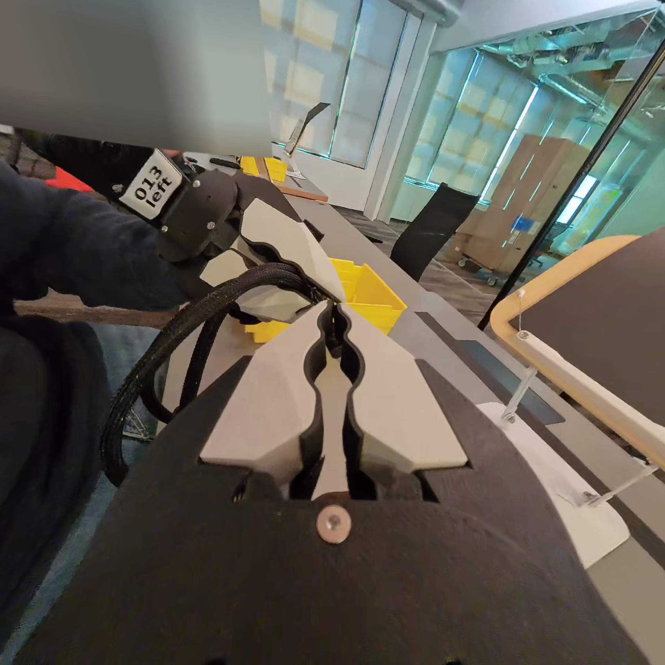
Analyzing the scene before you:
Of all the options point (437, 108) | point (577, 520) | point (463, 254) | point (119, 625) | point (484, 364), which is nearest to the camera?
point (119, 625)

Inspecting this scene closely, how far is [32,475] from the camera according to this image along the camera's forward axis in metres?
0.219

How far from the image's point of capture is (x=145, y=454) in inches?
2.55

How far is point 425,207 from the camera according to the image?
4.949 feet

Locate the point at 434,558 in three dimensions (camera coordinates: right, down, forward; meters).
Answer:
(0.017, 0.037, 0.045)

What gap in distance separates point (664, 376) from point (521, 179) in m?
4.077

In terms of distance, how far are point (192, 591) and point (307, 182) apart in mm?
2449

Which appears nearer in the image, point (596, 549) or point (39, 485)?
point (39, 485)

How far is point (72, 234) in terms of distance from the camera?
0.987ft

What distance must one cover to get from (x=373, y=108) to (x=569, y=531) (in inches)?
226.76

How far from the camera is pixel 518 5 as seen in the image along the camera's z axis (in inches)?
114.89

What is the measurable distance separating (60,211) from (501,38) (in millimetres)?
4800

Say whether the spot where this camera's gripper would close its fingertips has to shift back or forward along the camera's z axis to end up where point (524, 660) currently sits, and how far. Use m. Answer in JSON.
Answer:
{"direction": "back", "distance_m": 0.116}

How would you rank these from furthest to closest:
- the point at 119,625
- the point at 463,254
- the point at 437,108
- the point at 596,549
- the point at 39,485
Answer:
the point at 437,108 → the point at 463,254 → the point at 596,549 → the point at 39,485 → the point at 119,625

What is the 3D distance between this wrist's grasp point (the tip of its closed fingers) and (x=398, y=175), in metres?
5.656

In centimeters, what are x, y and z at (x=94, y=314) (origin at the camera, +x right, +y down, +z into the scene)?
(-123.7, -9.3, 144.7)

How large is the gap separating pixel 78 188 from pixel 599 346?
140.51 inches

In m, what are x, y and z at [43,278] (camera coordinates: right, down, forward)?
(-0.328, -0.061, 0.316)

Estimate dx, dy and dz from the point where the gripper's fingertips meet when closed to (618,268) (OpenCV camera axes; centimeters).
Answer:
(38.6, -7.2, 22.4)

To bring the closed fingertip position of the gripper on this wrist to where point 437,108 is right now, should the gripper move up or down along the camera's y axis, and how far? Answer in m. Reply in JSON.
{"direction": "up", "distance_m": 3.630}

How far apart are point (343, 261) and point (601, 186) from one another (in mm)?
5507

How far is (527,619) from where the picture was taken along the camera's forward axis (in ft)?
0.131

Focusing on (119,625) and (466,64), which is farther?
(466,64)

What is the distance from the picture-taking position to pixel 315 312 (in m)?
0.120

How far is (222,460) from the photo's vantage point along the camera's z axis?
6.4 centimetres

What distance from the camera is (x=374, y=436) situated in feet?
0.227

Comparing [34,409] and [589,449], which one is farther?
[589,449]
